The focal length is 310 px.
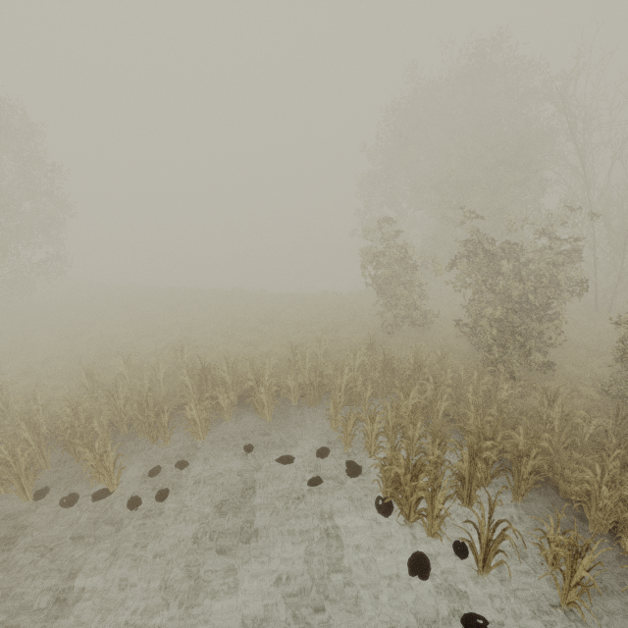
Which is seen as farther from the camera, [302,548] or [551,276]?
[551,276]

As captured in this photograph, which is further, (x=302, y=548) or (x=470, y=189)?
(x=470, y=189)

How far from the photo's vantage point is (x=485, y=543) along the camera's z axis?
5633mm

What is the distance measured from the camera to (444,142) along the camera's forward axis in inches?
850

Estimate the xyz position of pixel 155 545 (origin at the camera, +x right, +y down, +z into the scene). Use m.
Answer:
(-3.33, 4.86, 6.60)

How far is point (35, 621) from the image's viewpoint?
5.40 m

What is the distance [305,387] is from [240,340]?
6.07m

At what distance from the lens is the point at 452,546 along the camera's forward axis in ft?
20.4

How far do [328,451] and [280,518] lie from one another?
2.20 metres

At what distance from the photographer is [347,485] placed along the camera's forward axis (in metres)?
7.89

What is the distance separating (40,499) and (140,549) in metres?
3.33

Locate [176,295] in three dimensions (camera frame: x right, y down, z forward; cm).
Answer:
(-1111, -146, 2530)

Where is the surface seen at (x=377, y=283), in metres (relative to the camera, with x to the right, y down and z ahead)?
(3.22, -1.57, 15.98)

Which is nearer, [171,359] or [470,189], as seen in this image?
[171,359]

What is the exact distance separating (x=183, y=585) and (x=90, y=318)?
62.6 ft

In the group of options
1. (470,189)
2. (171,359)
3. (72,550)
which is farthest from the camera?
(470,189)

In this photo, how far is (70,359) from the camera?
1456 centimetres

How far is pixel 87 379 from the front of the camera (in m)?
10.8

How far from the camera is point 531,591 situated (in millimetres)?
5609

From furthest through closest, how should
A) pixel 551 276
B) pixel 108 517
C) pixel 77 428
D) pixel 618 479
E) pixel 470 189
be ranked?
pixel 470 189, pixel 551 276, pixel 77 428, pixel 108 517, pixel 618 479

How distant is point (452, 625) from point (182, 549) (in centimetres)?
522
